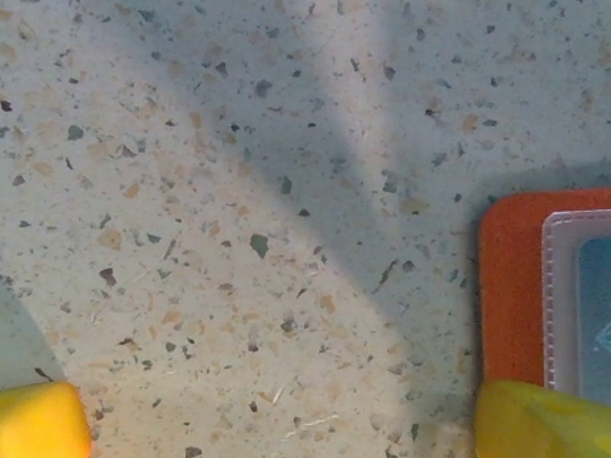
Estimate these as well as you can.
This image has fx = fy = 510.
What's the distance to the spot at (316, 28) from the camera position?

9.5 centimeters

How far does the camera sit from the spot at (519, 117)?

10.2 centimeters

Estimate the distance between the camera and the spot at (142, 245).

9.1 centimeters

